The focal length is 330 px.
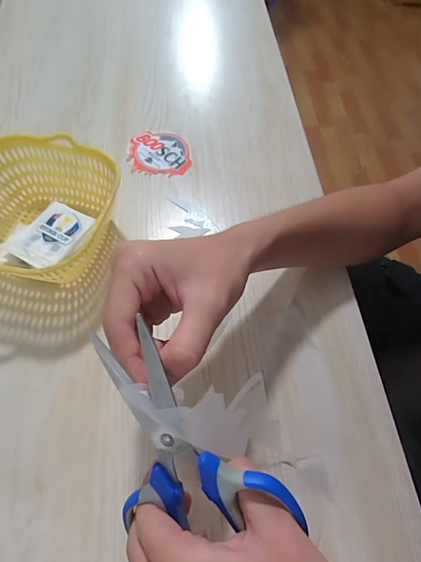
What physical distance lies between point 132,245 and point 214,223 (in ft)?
0.727

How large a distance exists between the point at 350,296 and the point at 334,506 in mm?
206

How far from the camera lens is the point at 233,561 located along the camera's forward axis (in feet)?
0.544

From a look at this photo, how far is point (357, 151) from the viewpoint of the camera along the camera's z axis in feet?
5.603

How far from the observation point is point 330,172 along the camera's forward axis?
1.743 meters

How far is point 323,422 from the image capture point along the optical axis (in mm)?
305

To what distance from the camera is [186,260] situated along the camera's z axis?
21.6 centimetres

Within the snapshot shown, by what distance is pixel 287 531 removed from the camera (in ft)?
0.584

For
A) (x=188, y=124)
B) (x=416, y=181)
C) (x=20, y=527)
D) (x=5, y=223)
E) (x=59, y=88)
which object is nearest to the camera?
(x=20, y=527)

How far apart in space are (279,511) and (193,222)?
0.321 m

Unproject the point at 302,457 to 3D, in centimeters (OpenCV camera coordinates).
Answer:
(8.3, 15.8, 29.2)

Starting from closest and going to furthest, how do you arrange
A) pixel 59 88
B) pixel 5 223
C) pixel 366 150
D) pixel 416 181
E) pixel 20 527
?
pixel 20 527
pixel 416 181
pixel 5 223
pixel 59 88
pixel 366 150

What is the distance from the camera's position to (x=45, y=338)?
349mm

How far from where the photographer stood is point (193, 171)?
468 mm

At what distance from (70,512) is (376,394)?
294mm

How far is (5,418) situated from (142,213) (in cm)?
26.2

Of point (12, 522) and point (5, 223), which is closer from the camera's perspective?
point (12, 522)

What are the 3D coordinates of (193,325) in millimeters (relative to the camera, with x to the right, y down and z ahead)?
(-9, 26, 196)

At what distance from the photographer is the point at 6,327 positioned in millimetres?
354

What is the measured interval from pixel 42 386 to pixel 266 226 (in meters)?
0.258

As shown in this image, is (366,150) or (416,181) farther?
(366,150)

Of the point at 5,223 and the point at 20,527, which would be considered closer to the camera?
the point at 20,527

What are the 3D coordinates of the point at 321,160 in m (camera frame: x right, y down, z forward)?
(0.583, -0.633, 1.722)
